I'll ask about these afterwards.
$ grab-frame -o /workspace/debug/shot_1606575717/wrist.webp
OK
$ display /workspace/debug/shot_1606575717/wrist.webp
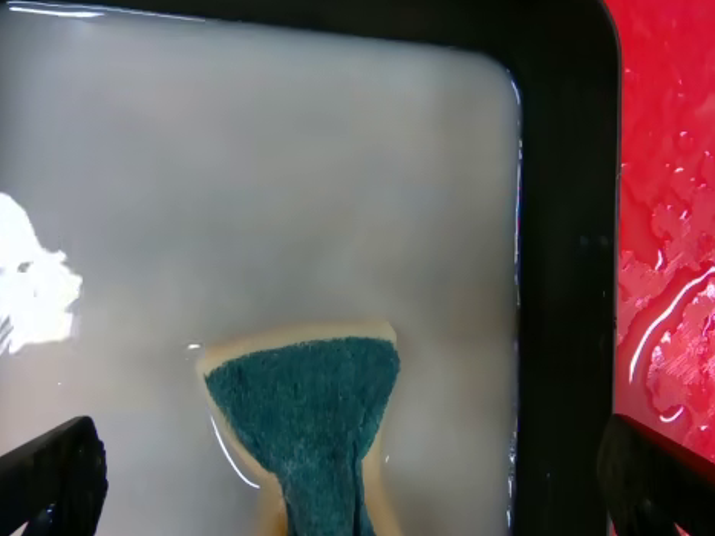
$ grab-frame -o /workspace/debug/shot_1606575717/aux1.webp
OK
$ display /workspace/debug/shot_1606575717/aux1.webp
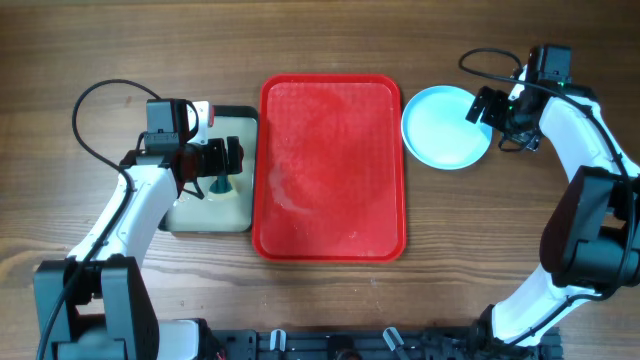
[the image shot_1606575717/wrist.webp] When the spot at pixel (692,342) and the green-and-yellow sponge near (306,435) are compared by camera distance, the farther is the spot at pixel (692,342).
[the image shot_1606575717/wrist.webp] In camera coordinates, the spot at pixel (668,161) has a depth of 17.8 cm.
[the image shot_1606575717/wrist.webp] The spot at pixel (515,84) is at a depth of 16.6 cm.
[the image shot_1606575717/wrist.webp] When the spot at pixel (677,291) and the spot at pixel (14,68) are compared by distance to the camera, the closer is the spot at pixel (14,68).
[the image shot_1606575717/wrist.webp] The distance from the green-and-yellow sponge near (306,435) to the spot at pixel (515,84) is 13.0 cm.
